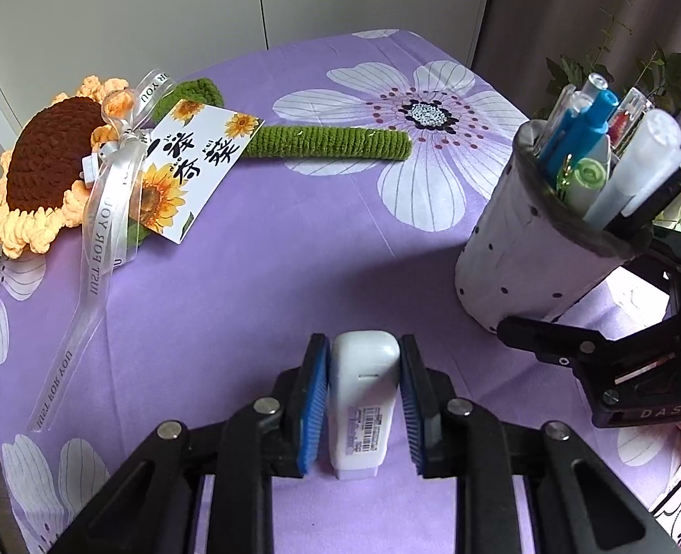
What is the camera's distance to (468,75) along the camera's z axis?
11.67 inches

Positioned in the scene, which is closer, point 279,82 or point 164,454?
point 164,454

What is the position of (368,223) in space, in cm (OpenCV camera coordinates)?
(1.8, -3.4, 20.8)

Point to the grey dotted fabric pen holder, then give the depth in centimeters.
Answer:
[531, 245], 10.8 centimeters

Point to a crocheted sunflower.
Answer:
[53, 170]

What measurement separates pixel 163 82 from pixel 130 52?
34.0 centimetres

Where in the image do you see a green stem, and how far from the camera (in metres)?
(329, 144), 0.219 metres

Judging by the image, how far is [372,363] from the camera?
0.108m

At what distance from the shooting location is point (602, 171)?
0.232 feet

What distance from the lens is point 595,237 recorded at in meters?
0.082

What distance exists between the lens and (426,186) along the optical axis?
0.222 meters

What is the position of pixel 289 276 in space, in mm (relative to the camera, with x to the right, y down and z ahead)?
(-30, 0, 192)

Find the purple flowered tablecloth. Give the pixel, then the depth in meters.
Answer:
[260,261], 0.197 meters

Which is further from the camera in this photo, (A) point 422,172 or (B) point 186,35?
(B) point 186,35

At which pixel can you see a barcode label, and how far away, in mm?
(367, 430), 120 mm

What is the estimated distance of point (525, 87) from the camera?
2.067 ft

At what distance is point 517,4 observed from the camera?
492 millimetres

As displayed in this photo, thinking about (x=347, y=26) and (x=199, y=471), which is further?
(x=347, y=26)

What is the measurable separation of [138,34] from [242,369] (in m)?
0.575

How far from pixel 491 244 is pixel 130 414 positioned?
0.216 m

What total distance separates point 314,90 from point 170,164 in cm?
16.3

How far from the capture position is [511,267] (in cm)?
12.5
